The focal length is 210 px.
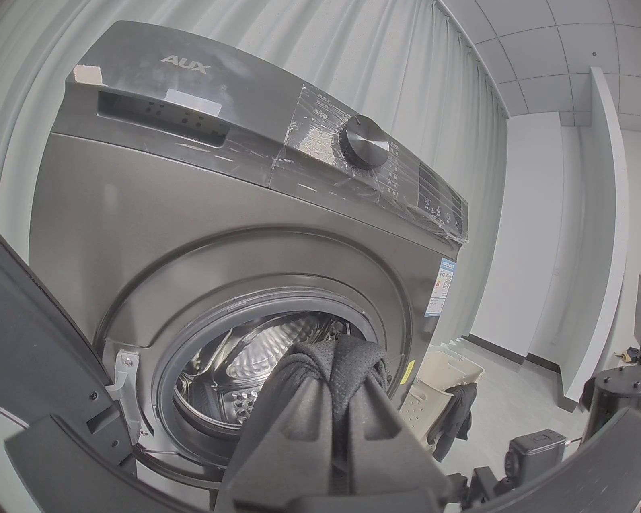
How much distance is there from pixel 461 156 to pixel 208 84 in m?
1.691

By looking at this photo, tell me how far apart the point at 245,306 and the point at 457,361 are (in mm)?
1005

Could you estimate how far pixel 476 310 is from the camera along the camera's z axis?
198.4 centimetres

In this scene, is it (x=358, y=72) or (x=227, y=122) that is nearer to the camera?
(x=227, y=122)

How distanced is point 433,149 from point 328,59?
78.5 cm

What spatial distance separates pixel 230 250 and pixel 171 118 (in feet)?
0.416

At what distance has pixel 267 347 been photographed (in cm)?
54.9

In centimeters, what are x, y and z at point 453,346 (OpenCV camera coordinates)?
(137.0, 96.0, 183.5)

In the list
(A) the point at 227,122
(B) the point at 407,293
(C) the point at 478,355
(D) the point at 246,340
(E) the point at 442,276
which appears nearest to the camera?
(A) the point at 227,122

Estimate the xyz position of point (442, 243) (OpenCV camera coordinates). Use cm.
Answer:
(21.1, -2.2, 32.5)

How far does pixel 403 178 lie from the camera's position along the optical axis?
0.252 meters

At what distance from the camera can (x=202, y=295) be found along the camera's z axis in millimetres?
184

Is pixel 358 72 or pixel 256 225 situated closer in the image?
pixel 256 225

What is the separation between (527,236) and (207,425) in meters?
2.807

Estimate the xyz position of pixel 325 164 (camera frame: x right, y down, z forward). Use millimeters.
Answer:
(4, -89, 192)

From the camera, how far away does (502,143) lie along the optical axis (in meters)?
1.715

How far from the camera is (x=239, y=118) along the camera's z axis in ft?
0.483

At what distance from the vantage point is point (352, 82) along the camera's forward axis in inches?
29.68

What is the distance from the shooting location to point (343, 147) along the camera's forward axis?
0.196m

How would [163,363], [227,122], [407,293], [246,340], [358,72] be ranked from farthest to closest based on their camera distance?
[358,72] > [246,340] > [407,293] > [163,363] > [227,122]

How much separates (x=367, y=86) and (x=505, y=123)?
2.544 meters

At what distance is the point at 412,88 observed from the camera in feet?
2.990
